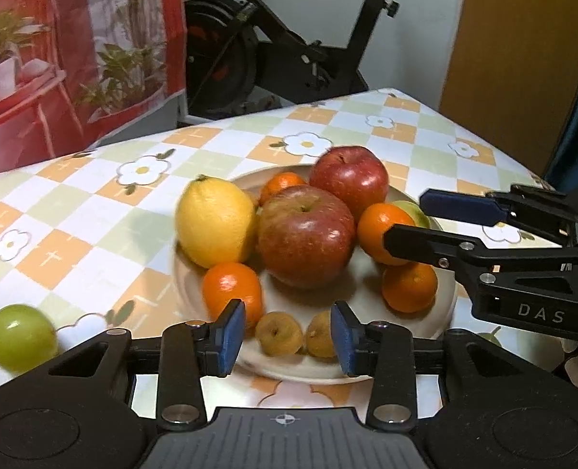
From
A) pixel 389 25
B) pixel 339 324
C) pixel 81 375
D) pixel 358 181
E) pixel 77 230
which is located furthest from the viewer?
pixel 389 25

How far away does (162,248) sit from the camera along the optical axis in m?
0.27

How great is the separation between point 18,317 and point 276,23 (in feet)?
3.77

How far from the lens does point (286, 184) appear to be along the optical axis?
26.3 centimetres

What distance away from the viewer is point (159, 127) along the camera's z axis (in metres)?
1.15

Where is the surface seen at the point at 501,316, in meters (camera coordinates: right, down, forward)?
(0.089, 0.035, 0.129)

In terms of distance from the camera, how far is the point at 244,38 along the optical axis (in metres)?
1.09

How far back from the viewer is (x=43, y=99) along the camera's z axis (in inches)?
26.88

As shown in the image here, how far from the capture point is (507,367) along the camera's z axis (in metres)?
0.07

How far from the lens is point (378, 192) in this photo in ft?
0.81

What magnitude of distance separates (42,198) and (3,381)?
19.9cm

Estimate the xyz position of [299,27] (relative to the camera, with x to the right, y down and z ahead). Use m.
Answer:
(0.044, -0.819, 1.252)

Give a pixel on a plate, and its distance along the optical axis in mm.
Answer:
(438, 322), 202 mm

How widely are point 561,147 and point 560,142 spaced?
1.3 centimetres

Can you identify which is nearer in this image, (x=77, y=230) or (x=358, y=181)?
(x=358, y=181)

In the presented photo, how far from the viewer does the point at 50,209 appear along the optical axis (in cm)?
28.9

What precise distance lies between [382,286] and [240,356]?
10.3 centimetres

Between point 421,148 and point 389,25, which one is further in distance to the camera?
point 389,25
